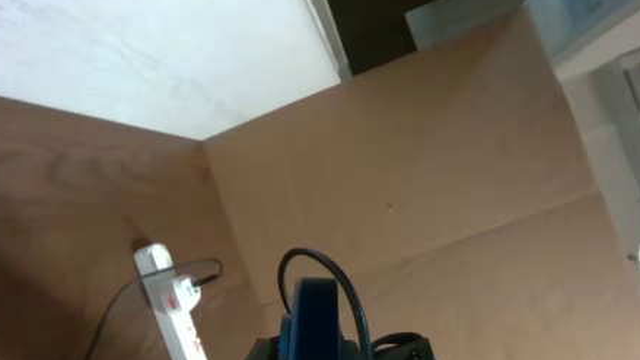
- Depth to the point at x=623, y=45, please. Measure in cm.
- 290.0 cm, roughly.
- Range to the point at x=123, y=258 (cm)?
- The camera is 64.9 cm from the point at x=123, y=258.
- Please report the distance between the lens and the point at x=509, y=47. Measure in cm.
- Around 99.4 cm.
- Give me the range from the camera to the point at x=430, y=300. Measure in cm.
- It's 101.7 cm away.
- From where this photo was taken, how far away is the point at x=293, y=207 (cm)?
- Approximately 108.0 cm.
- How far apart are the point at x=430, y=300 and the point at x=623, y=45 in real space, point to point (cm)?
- They're about 268.5 cm apart.
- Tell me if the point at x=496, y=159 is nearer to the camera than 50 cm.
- no
